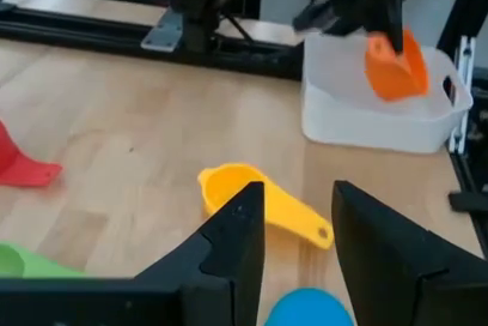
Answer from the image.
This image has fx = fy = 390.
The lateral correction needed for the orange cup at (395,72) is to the right.
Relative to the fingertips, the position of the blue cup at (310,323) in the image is lower.
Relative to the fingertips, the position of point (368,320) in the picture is lower.
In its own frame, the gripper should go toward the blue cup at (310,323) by 0.025m right and 0.169m down.
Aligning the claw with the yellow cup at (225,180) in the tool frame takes 0.047m left and 0.117m down.
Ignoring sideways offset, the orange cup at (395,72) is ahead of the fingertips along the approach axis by 0.347m.
